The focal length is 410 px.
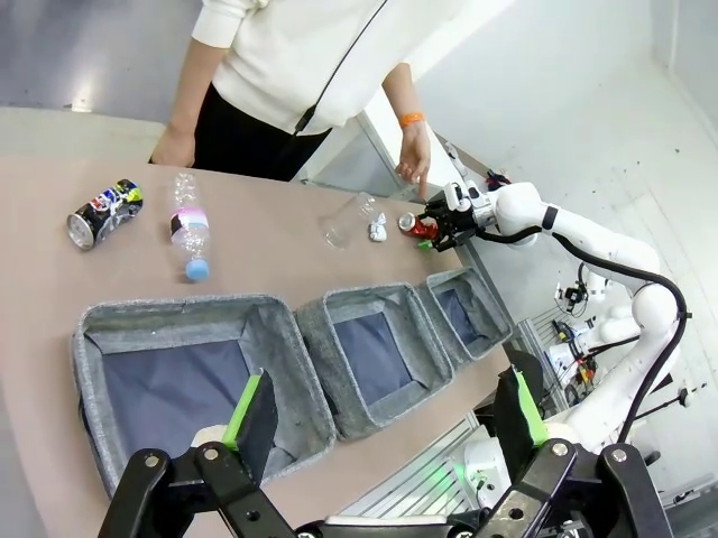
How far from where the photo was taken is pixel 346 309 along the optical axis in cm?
74.0

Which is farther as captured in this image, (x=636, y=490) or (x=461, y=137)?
(x=461, y=137)

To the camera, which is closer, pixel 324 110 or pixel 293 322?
pixel 293 322

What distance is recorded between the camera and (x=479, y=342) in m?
1.060

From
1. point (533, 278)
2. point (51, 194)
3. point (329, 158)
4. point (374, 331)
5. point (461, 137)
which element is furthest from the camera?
point (533, 278)

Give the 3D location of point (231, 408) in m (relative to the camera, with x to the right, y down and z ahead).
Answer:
(-0.171, 0.173, 0.490)

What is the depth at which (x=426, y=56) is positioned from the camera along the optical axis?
87.60 inches

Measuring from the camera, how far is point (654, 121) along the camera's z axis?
270.5 cm

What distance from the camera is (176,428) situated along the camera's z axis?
1.389 ft

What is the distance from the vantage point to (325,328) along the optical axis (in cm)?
58.9

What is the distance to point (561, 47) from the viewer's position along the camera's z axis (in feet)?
7.898

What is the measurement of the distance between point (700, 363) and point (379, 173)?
3.045 m

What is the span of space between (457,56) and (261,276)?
223.0cm

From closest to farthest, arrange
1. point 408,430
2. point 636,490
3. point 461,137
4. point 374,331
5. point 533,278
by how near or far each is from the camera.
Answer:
point 636,490 → point 408,430 → point 374,331 → point 461,137 → point 533,278

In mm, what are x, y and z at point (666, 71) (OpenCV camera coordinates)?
(2700, -1814, 2560)

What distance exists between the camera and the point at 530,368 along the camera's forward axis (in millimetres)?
1742

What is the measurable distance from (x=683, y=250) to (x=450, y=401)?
3045mm

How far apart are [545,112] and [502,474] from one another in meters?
3.213

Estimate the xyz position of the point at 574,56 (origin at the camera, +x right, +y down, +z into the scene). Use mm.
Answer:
(1633, -1689, 2536)

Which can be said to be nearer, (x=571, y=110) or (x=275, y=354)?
(x=275, y=354)

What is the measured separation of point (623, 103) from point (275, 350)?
3732mm

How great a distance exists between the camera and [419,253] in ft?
3.586

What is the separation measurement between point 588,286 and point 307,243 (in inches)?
63.93
